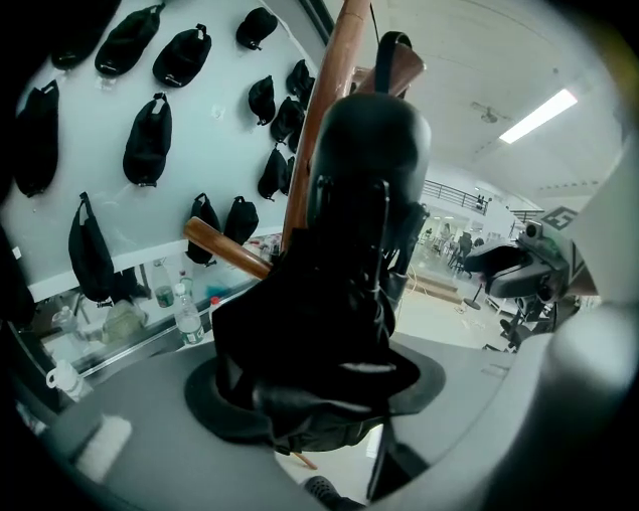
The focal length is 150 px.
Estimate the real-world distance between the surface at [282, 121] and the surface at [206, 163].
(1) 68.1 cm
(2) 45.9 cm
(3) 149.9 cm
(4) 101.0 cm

(2)

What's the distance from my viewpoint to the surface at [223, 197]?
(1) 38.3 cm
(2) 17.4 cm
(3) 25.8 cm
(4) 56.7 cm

(4)

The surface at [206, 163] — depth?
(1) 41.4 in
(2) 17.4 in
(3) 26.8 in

(2)

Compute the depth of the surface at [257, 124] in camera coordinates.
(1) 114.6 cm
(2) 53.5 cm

(2)

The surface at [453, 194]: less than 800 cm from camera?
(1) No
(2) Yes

(2)

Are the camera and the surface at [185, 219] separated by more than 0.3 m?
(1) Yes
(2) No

(1)

